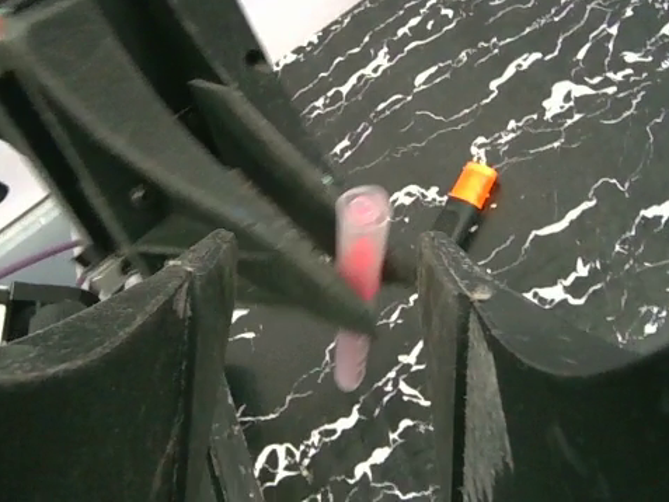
1. Along the line the hand is pointing, how far ahead of the fingertips does the pink pen seen at [362, 204] lie?
1.3 centimetres or so.
2. Does the direction the gripper faces take it within 2 centimetres of the pink pen seen at [362, 204]?
yes
3. Which way must you shift to be aligned with the orange cap seen at [477, 178]: left or right?
Right!
4. How far should the end effector advance along its axis to be level with the orange cap seen at [477, 178]?
21.2 centimetres forward.
